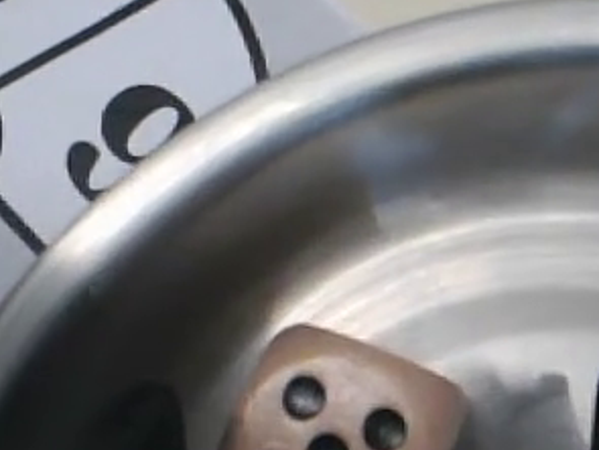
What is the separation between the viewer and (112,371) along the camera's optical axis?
13.8 centimetres

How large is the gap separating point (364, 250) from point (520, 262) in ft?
0.083

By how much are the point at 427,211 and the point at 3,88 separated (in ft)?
0.261

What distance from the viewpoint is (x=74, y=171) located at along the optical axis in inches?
6.93

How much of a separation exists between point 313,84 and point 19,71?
7.6cm

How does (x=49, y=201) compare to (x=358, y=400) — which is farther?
(x=49, y=201)

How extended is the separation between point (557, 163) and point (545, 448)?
0.146 feet

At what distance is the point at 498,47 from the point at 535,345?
55 millimetres

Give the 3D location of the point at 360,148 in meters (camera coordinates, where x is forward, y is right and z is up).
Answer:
(0.136, 0.008, 0.010)

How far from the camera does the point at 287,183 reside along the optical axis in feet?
0.444

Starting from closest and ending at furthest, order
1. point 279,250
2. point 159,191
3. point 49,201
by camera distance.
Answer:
1. point 159,191
2. point 279,250
3. point 49,201

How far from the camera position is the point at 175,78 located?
0.177 metres

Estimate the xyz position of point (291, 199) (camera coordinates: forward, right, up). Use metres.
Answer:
(0.140, -0.001, 0.004)

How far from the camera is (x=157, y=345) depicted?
0.144m

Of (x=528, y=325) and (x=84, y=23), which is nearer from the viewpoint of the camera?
(x=528, y=325)

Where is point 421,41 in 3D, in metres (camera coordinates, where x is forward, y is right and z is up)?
(0.125, 0.015, 0.023)

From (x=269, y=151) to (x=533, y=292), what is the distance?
5.6 centimetres

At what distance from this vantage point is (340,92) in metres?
0.126

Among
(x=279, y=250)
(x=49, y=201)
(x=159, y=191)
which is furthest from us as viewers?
(x=49, y=201)

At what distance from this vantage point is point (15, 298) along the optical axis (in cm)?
12.5

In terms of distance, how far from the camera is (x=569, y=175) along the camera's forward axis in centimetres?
15.4

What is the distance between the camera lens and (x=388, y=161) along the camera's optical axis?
0.142 metres

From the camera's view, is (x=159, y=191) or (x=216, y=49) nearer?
(x=159, y=191)
